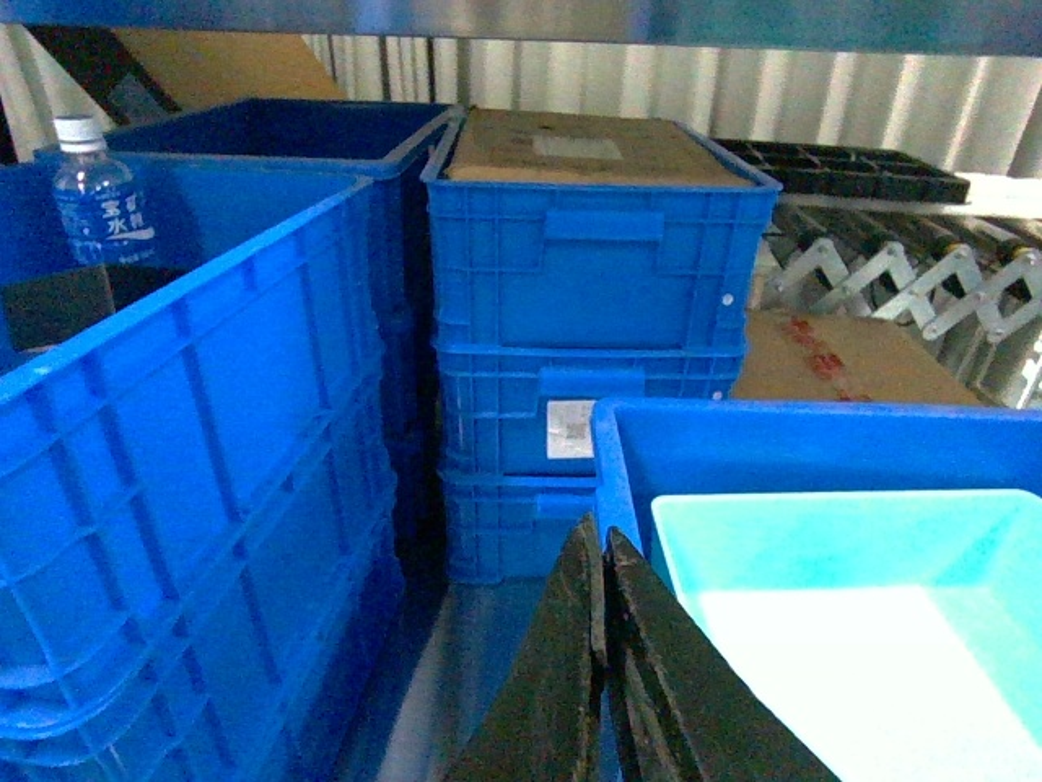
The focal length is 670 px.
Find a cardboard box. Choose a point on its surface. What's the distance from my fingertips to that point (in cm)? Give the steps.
Where the fingertips would meet: pixel (592, 556), depth ≈ 10.0 cm
Cardboard box: pixel (505, 145), depth ≈ 70.8 cm
Forward = object depth - fingertip depth = 70.8 - 10.0 = 60.8 cm
Right of the fingertips ≈ -4.0 cm
Down from the fingertips ≈ -30.2 cm
Distance = sqrt(forward^2 + right^2 + down^2) = sqrt(60.8^2 + (-4.0)^2 + (-30.2)^2) = 68.0 cm
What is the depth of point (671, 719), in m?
0.067
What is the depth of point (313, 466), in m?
0.507
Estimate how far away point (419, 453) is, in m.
0.767
